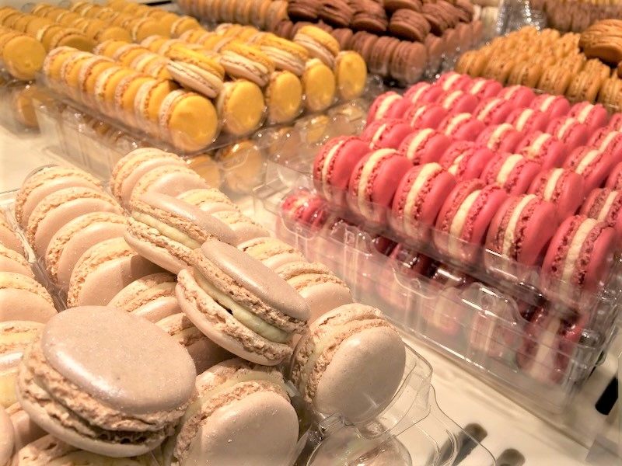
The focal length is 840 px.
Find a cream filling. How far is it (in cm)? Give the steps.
Pixel: (242, 312)
Endpoints: (194, 277), (284, 342)
Size in pixels = sqrt((284 - 194)^2 + (342 - 277)^2) = 111 px
Actual size ≈ 3.6 cm
Distance from the camera = focal length * actual size / size in pixels = 840 * 3.6 / 111 = 27.2 cm
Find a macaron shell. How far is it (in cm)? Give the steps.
Pixel: (361, 374)
Endpoints: (327, 413), (397, 333)
Size in pixels = sqrt((397 - 327)^2 + (413 - 333)^2) = 106 px
Actual size ≈ 3.7 cm
Distance from the camera = focal length * actual size / size in pixels = 840 * 3.7 / 106 = 29.3 cm
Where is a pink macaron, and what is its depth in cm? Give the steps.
Pixel: (578, 259)
Endpoints: (560, 297), (597, 220)
Size in pixels = sqrt((597 - 560)^2 + (297 - 220)^2) = 85 px
Actual size ≈ 3.8 cm
Distance from the camera = focal length * actual size / size in pixels = 840 * 3.8 / 85 = 37.6 cm
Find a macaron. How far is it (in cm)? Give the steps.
Pixel: (106, 380)
Endpoints: (20, 363), (190, 399)
Size in pixels = sqrt((190 - 20)^2 + (399 - 363)^2) = 174 px
Actual size ≈ 5.0 cm
Distance from the camera = focal length * actual size / size in pixels = 840 * 5.0 / 174 = 24.1 cm
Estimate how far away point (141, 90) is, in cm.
52.1
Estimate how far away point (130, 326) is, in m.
0.259
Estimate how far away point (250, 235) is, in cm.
34.3
